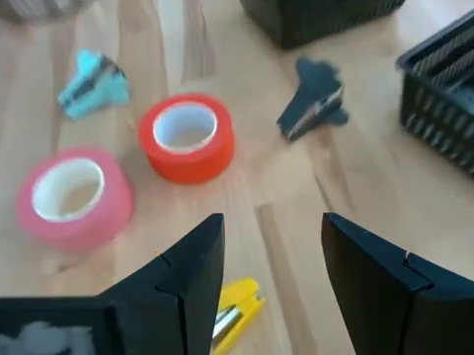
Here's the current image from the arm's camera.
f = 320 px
**If I put my fingers on the left side of the teal staple remover at column 97, row 89, from the camera's view, are they between the teal staple remover at column 97, row 89 and the small yellow stapler remover at column 242, row 301?**
No.

**Would the lens need a longer focus distance for the small yellow stapler remover at column 242, row 301 than for the red tape roll at column 187, row 134?**
No.

**If paper is unrolled rightward across the image from beyond both, which of the teal staple remover at column 97, row 89 or the small yellow stapler remover at column 242, row 301 vanishes under it second?**
The small yellow stapler remover.

**Would panning the wrist camera slightly right bring the pink tape roll at column 75, row 200 nearer the image centre?**
No.

**Suppose the red tape roll at column 187, row 134 is rotated so it points at the pink tape roll at column 75, row 200. Does it then point left or right in the camera's view?**
Left.

